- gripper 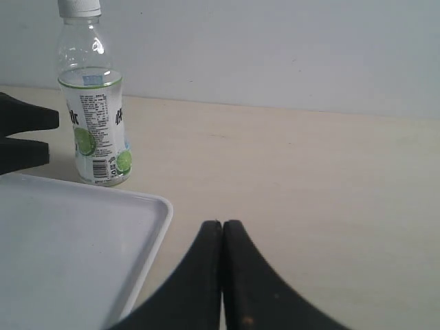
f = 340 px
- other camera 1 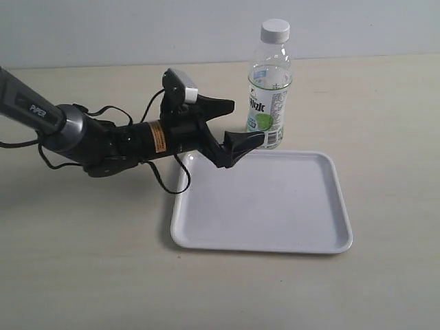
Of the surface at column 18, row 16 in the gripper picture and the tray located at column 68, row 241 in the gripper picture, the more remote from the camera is the surface at column 18, row 16 in the gripper picture.
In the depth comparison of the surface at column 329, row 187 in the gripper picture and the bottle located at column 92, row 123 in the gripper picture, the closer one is the bottle located at column 92, row 123 in the gripper picture.
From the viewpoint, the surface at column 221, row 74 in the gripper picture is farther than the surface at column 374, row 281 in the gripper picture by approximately 0.340m.
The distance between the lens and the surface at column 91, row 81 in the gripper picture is 0.375m.
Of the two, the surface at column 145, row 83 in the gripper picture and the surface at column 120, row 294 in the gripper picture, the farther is the surface at column 145, row 83 in the gripper picture.
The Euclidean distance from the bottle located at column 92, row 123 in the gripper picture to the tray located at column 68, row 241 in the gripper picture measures 0.134m.
